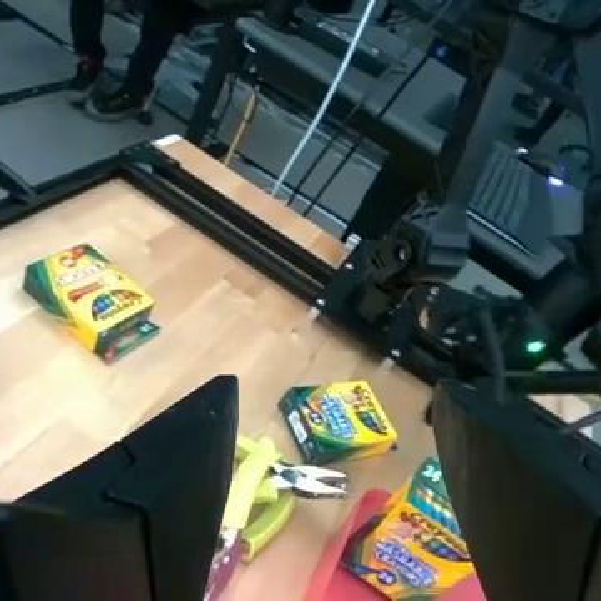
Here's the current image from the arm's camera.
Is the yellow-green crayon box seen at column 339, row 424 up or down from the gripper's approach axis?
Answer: down
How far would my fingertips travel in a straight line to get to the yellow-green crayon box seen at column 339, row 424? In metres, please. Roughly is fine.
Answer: 0.42 metres
